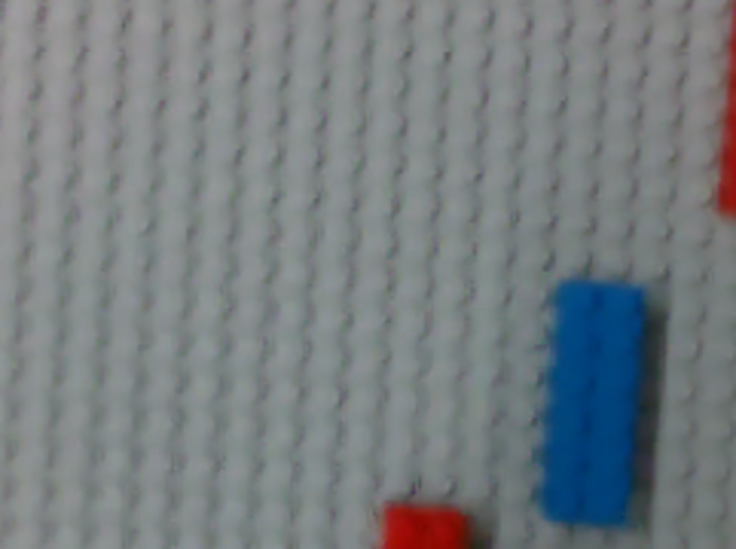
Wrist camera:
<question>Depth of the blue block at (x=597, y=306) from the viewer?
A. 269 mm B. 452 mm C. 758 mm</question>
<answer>A</answer>
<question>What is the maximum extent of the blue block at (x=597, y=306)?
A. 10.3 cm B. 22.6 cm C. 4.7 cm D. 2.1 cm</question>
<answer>C</answer>
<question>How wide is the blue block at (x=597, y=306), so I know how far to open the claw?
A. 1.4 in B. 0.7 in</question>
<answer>B</answer>
